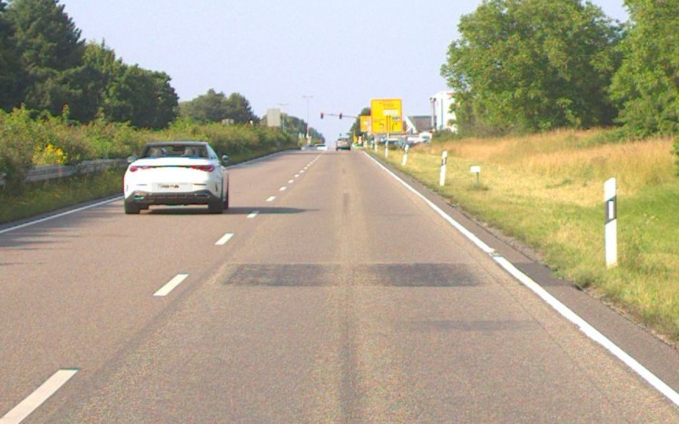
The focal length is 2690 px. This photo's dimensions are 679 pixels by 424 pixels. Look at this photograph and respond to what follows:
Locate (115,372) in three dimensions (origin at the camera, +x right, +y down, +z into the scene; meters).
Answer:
(-1.41, 1.01, 17.05)

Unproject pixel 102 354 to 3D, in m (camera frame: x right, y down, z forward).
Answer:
(-1.61, 0.97, 18.41)

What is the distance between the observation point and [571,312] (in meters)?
22.9

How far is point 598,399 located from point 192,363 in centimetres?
327

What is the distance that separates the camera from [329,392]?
15.9 metres

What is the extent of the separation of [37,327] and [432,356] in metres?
3.89

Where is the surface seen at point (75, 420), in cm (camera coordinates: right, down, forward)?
(-139, 109, 1423)

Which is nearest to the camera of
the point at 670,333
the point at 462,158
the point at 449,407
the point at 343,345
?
the point at 449,407

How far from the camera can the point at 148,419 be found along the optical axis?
47.3 ft

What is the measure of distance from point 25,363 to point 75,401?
251 centimetres

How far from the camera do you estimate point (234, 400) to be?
15398 millimetres

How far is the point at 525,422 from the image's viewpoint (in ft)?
47.0

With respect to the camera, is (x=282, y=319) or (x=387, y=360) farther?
(x=282, y=319)

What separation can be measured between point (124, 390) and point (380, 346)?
150 inches

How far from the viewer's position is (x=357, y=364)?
58.4ft

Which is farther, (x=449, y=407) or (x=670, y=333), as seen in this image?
(x=670, y=333)

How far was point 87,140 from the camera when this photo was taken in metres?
63.1

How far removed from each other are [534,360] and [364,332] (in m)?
2.60

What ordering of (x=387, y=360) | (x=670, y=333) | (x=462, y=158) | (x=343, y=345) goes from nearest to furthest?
(x=387, y=360) < (x=343, y=345) < (x=670, y=333) < (x=462, y=158)

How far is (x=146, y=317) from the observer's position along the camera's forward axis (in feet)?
72.7

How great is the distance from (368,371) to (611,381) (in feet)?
5.40

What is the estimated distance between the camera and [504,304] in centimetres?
2413

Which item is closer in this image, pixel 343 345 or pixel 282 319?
pixel 343 345
